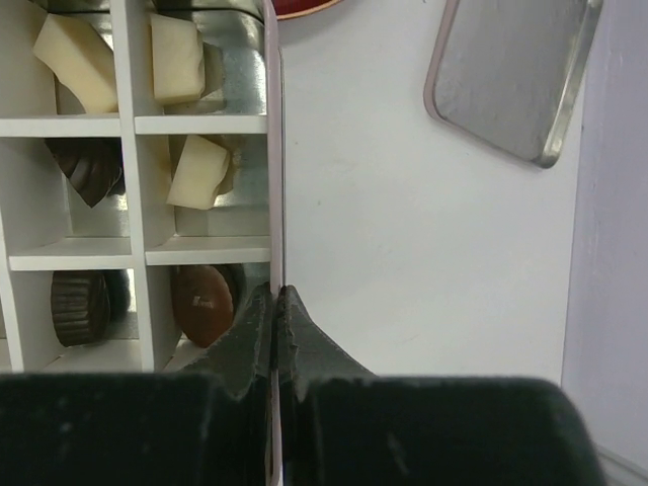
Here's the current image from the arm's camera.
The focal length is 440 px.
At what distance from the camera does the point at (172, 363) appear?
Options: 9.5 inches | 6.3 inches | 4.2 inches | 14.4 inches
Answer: 6.3 inches
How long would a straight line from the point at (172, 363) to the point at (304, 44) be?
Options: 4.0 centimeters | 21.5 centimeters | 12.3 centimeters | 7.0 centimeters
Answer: 21.5 centimeters
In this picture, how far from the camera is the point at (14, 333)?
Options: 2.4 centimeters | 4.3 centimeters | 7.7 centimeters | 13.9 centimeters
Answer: 13.9 centimeters
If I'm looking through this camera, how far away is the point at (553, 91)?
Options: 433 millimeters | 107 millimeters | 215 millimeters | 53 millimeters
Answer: 433 millimeters
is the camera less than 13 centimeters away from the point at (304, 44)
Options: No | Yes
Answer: No
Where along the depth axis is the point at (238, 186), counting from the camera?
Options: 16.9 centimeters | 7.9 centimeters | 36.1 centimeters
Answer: 16.9 centimeters
